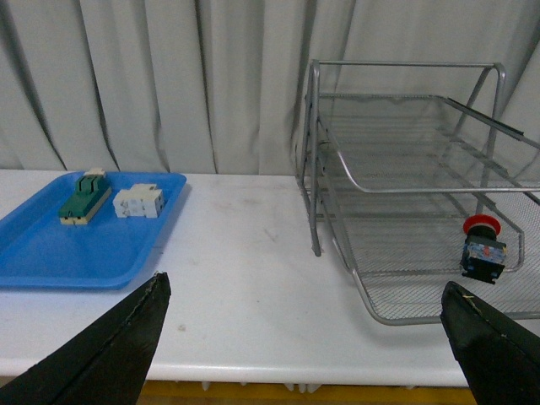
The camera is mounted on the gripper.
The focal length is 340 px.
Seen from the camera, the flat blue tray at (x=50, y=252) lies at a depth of 20 inches.
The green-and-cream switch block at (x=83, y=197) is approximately 2 inches in width.
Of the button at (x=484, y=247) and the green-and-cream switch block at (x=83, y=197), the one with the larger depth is the green-and-cream switch block.
